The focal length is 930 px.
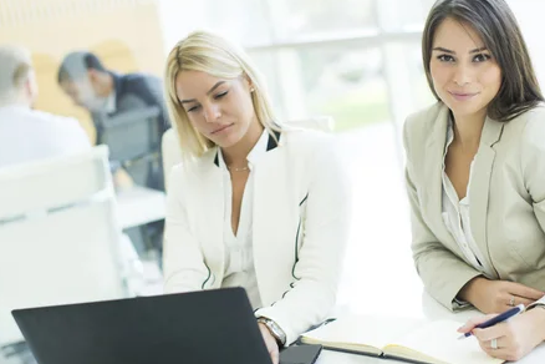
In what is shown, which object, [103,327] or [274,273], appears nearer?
[103,327]

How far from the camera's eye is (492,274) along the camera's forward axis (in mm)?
1914

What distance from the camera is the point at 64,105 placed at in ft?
13.2

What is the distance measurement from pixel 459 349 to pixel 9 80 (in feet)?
9.55

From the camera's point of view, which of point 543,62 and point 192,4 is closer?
point 543,62

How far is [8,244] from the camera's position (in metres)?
3.57

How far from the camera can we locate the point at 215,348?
1.40 meters

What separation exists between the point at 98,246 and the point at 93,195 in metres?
0.20

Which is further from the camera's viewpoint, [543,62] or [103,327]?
[543,62]

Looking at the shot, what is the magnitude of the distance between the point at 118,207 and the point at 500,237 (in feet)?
8.00

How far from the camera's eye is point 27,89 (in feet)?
13.0

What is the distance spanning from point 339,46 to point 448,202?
7.54 ft

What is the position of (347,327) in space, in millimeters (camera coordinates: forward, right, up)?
(1731, 141, -272)

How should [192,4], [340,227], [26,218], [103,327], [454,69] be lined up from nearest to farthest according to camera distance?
[103,327]
[454,69]
[340,227]
[26,218]
[192,4]

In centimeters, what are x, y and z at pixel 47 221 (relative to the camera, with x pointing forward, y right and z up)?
(360, -87, -15)

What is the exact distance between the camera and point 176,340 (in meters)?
1.42

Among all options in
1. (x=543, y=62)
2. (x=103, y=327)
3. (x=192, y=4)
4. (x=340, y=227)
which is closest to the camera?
(x=103, y=327)

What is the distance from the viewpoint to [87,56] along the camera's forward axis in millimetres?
4071

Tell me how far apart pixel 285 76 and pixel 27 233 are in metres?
1.74

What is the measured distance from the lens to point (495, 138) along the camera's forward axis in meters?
1.81

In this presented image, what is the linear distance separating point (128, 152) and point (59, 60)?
1.62 ft

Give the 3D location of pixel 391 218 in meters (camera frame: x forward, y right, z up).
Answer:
(4.36, 0.56, -0.17)

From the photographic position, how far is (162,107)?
4124 millimetres
